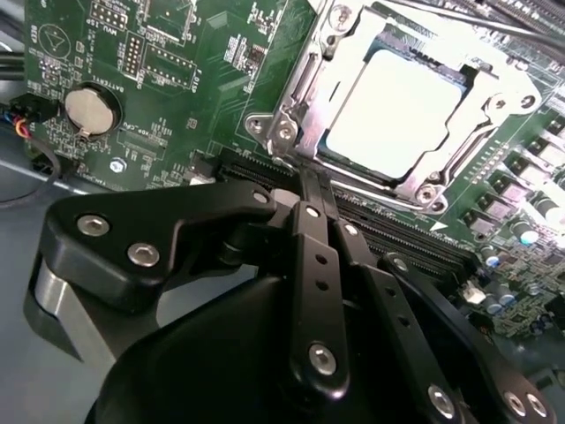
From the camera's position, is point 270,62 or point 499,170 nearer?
point 270,62

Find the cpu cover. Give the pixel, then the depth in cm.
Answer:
(305,83), 13.3 cm

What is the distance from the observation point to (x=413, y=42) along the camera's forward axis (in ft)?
0.408

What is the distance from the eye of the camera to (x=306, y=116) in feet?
0.457

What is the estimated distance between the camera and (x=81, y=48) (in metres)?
0.137

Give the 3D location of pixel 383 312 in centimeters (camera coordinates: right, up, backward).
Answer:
(2.5, -2.5, -8.5)

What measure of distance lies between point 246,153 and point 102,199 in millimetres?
85

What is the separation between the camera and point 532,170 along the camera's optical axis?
146mm

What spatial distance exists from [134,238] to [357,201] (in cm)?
11.6

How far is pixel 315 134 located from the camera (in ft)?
0.470

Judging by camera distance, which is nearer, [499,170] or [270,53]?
[270,53]

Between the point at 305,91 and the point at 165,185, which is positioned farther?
the point at 165,185

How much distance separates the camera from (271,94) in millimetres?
143

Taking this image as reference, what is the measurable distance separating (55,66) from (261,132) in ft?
0.291

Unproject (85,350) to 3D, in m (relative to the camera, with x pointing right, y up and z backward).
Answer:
(-0.039, -0.028, -0.068)

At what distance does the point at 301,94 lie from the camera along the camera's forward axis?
0.136m

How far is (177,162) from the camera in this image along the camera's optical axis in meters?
0.163

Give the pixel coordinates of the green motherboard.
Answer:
[176, 88]
